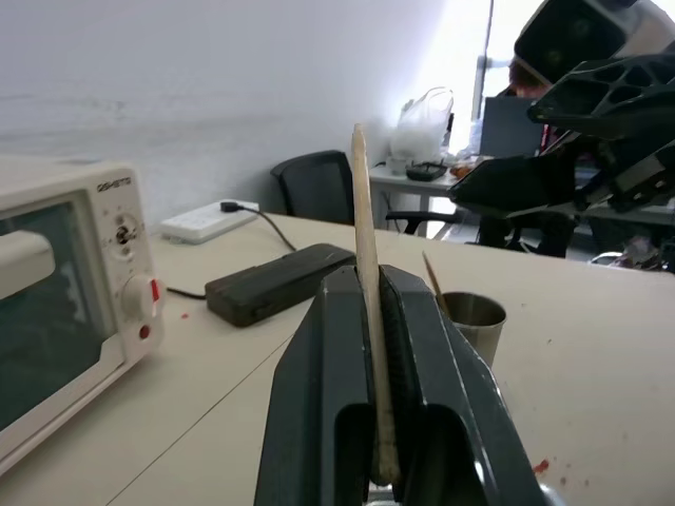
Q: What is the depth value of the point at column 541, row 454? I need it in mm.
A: 304 mm
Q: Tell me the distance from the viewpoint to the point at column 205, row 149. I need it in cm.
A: 86.4 cm
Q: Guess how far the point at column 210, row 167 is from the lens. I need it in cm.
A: 88.4 cm
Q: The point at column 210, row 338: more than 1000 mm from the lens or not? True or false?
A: False
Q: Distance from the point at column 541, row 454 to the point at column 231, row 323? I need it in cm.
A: 33.0 cm
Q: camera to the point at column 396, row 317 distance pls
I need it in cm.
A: 7.4 cm
